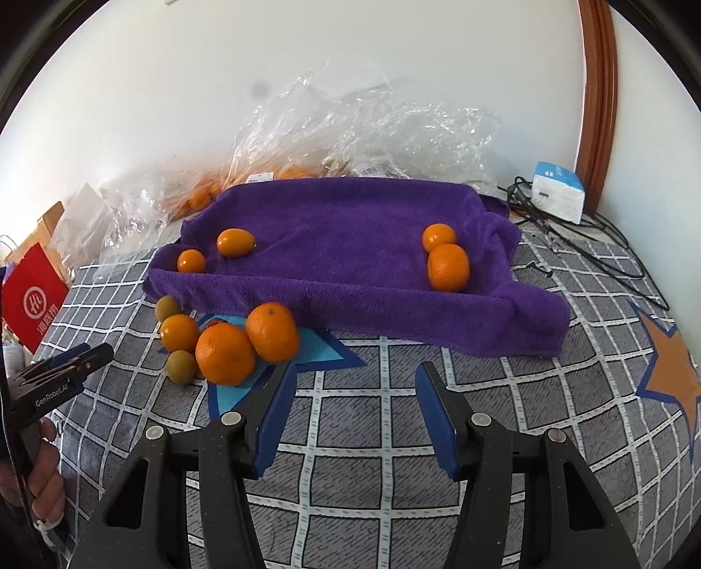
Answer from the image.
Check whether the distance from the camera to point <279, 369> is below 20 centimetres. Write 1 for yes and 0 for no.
1

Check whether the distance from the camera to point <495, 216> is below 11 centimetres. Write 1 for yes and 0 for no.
0

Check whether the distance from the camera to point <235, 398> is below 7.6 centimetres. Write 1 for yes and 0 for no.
0

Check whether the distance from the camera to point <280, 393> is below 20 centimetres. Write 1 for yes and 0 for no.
1

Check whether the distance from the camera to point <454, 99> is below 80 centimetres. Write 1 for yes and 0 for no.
1

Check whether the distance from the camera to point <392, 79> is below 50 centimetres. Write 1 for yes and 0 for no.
1

